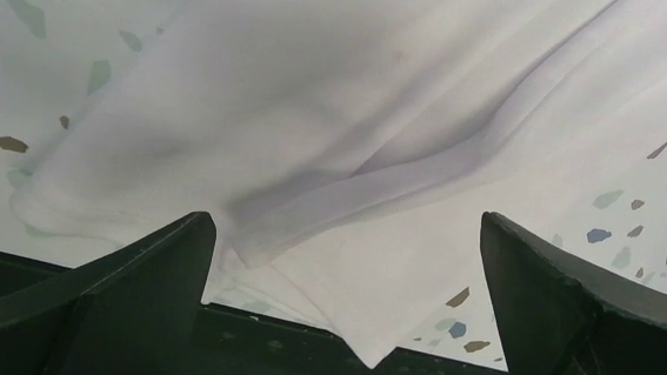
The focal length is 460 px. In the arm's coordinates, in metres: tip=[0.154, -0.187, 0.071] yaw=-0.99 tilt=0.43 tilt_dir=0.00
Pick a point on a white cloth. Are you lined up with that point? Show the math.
White cloth: pixel (319, 98)
Going straight down, the gripper lands at: (314, 137)
Gap right in the image ≈ 0.003 m
Gap up in the image ≈ 0.018 m
Image right, in the arm's axes = (cos(yaw), sin(yaw)) = (cos(-0.99), sin(-0.99)) = (0.549, -0.836)
Image up, in the arm's axes = (-sin(yaw), cos(yaw)) = (0.836, 0.549)
Move = gap right · image right + gap up · image up = 0.003 · (0.549, -0.836) + 0.018 · (0.836, 0.549) = (0.017, 0.007) m
Goal = tip + move = (0.154, -0.187) + (0.017, 0.007) = (0.171, -0.180) m
Length of the move = √(0.017² + 0.007²) = 0.018 m
Lined up (within 0.02 m)? 0.018 < 0.02, so yes
